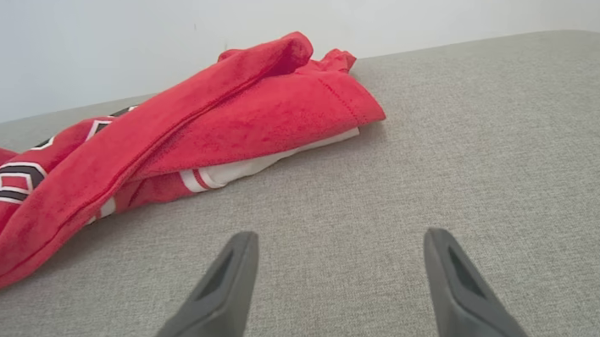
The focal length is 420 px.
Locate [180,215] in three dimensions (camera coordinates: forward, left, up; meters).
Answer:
(0.267, 0.074, -0.030)

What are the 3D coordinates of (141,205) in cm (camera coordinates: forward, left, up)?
(28.1, 10.2, -2.5)

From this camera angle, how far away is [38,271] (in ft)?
0.825

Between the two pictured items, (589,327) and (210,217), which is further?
(210,217)

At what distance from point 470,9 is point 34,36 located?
65.7cm

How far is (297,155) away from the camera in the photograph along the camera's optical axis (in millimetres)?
299

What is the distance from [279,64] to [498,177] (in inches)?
6.65

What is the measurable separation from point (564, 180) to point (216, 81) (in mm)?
222

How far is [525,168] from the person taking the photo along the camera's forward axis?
0.244 meters

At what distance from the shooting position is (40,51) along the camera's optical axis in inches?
27.61

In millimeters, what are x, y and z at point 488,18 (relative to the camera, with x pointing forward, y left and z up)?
(641, -292, 233)

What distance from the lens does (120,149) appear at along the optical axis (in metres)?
0.251

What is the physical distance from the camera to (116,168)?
24.6 centimetres

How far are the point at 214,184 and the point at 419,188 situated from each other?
129 mm

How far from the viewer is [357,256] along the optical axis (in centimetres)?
21.2

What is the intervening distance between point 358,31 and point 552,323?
57.3 centimetres

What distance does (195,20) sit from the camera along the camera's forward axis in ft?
2.197

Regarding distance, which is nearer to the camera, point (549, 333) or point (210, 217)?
point (549, 333)

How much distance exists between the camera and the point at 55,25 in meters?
0.683

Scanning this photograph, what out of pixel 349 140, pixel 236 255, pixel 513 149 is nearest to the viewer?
pixel 236 255

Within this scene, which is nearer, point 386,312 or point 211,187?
point 386,312

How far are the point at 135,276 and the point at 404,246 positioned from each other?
0.486 feet

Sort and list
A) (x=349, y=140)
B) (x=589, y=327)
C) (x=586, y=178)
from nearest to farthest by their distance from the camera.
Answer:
(x=589, y=327) → (x=586, y=178) → (x=349, y=140)
